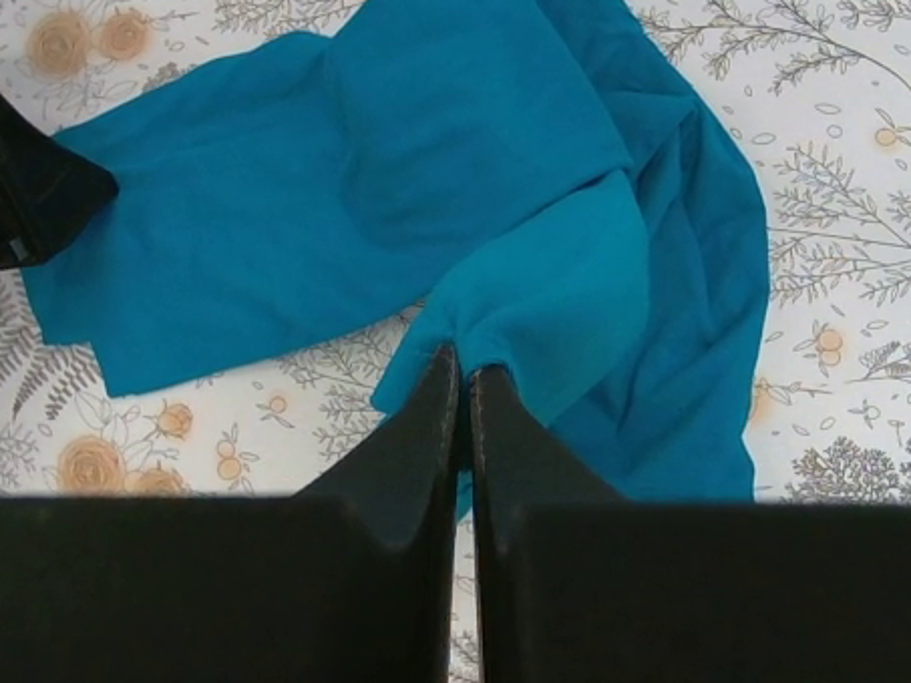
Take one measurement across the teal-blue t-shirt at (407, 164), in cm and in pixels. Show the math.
Real size: about 34.2 cm
Opposite edges: (117, 107), (766, 236)
Size in pixels = sqrt((766 - 117)^2 + (236 - 107)^2) = 662 px
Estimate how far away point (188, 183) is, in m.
0.414
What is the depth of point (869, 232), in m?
0.359
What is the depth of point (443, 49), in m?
0.322
